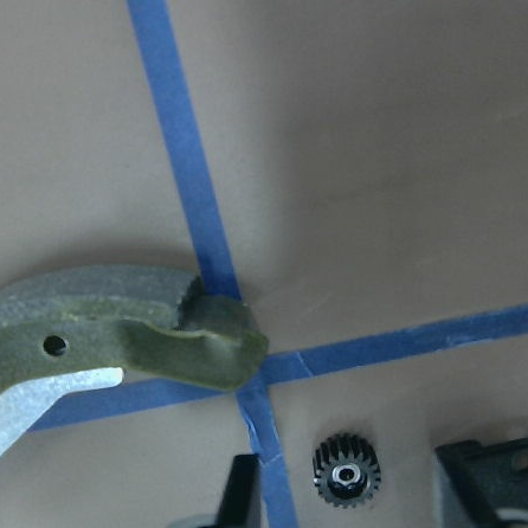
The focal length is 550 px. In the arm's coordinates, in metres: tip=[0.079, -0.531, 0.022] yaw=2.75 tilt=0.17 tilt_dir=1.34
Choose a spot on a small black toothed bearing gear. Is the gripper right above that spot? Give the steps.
Small black toothed bearing gear: pixel (345, 462)
Spot straight below the gripper: (336, 430)
Offset right in the image ~ 0.003 m
Offset up in the image ~ -0.009 m
Image right, in the arm's axes = (cos(yaw), sin(yaw)) = (cos(2.75), sin(2.75)) = (-0.924, 0.382)
Image up, in the arm's axes = (-sin(yaw), cos(yaw)) = (-0.382, -0.924)
Move = offset right * image right + offset up * image up = 0.003 * (-0.924, 0.382) + (-0.009) * (-0.382, -0.924) = (0.001, 0.009) m
New position = tip + move = (0.079, -0.531) + (0.001, 0.009) = (0.080, -0.522) m
Distance to move = sqrt(0.001**2 + 0.009**2) = 0.009 m
Lined up (within 0.02 m)? 0.009 < 0.02, so yes
